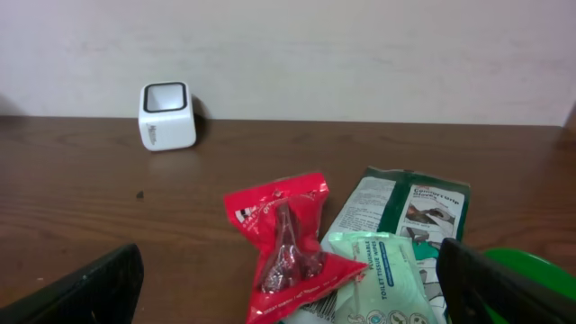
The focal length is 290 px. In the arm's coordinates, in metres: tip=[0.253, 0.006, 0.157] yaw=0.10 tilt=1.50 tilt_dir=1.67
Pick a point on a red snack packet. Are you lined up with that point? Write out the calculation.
Red snack packet: at (273, 211)
Spot straight below the gripper: below the image
Gap right in the image ≈ -0.014 m
Gap up in the image ≈ 0.151 m
Image right, in the arm's axes = (cos(yaw), sin(yaw)) = (cos(0.10), sin(0.10)) = (0.995, 0.100)
Image up, in the arm's axes = (-sin(yaw), cos(yaw)) = (-0.100, 0.995)
Move = gap right × image right + gap up × image up = -0.014 × (0.995, 0.100) + 0.151 × (-0.100, 0.995) = (-0.029, 0.149) m
Target = tip + move = (0.253, 0.006) + (-0.029, 0.149) = (0.224, 0.155) m
Length of the move = √((-0.029)² + 0.149²) = 0.152 m
Lined up (within 0.02 m)? 0.152 ≥ 0.02, so no
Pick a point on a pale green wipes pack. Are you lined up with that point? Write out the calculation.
Pale green wipes pack: at (382, 298)
Spot straight below the gripper: below the image
Gap right in the image ≈ 0.072 m
Gap up in the image ≈ 0.078 m
Image right, in the arm's axes = (cos(yaw), sin(yaw)) = (cos(0.10), sin(0.10)) = (0.995, 0.100)
Image up, in the arm's axes = (-sin(yaw), cos(yaw)) = (-0.100, 0.995)
Move = gap right × image right + gap up × image up = 0.072 × (0.995, 0.100) + 0.078 × (-0.100, 0.995) = (0.064, 0.085) m
Target = tip + move = (0.253, 0.006) + (0.064, 0.085) = (0.317, 0.091) m
Length of the move = √(0.064² + 0.085²) = 0.106 m
Lined up (within 0.02 m)? 0.106 ≥ 0.02, so no
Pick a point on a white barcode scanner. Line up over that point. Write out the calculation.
White barcode scanner: at (165, 115)
Spot straight below the gripper: below the image
Gap right in the image ≈ -0.198 m
Gap up in the image ≈ 0.382 m
Image right, in the arm's axes = (cos(yaw), sin(yaw)) = (cos(0.10), sin(0.10)) = (0.995, 0.100)
Image up, in the arm's axes = (-sin(yaw), cos(yaw)) = (-0.100, 0.995)
Move = gap right × image right + gap up × image up = -0.198 × (0.995, 0.100) + 0.382 × (-0.100, 0.995) = (-0.235, 0.360) m
Target = tip + move = (0.253, 0.006) + (-0.235, 0.360) = (0.018, 0.366) m
Length of the move = √((-0.235)² + 0.360²) = 0.430 m
Lined up before the move (within 0.02 m)? 0.430 ≥ 0.02, so no
